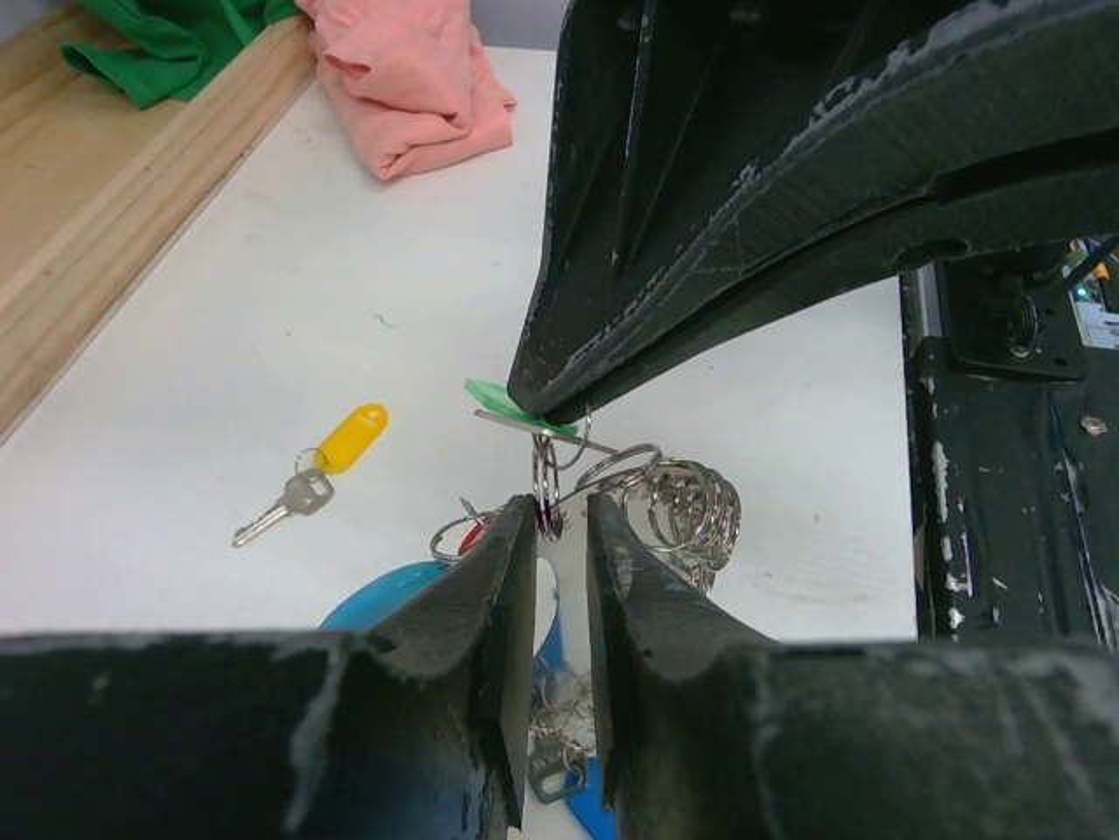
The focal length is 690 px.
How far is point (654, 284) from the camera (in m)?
0.103
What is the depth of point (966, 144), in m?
0.071
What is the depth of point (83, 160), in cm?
53.6
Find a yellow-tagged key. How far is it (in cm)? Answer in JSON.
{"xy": [368, 420], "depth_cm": 36.9}
